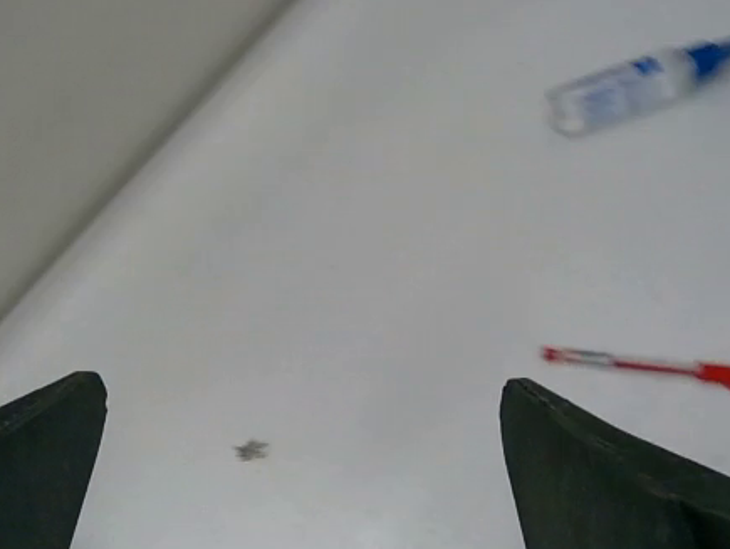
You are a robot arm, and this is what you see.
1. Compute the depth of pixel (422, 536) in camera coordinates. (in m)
0.370 m.
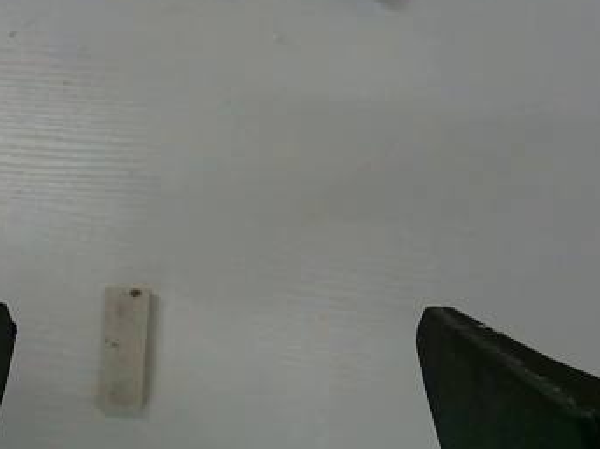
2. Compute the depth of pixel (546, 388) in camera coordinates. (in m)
0.097 m.
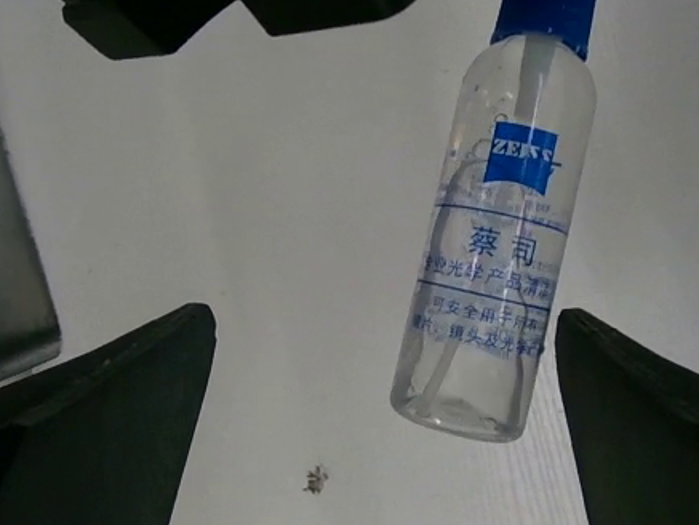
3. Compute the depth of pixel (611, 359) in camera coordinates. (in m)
0.106 m.
